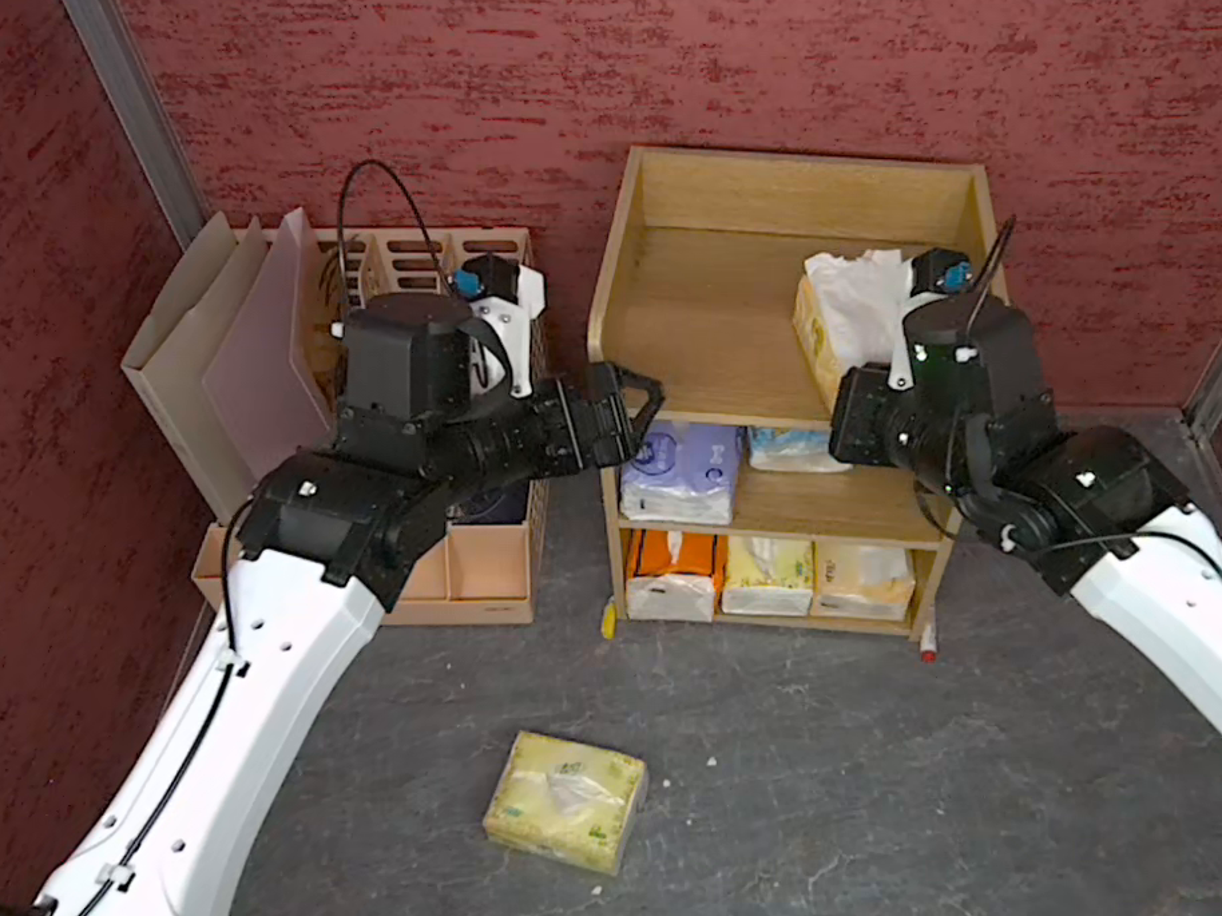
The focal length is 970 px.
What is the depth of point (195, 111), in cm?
96.2
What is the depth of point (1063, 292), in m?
1.13
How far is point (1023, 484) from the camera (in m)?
0.51
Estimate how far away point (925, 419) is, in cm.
55.9
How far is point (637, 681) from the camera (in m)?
0.99
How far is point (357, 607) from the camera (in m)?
0.48
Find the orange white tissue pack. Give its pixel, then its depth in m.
(679, 577), 0.969 m
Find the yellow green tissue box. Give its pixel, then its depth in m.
(546, 789), 0.856 m
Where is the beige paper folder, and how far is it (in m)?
(209, 300), 0.893 m
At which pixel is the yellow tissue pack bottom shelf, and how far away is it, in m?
(766, 577), 0.980 m
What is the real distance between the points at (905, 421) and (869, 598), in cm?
40.5
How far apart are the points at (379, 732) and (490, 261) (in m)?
0.54
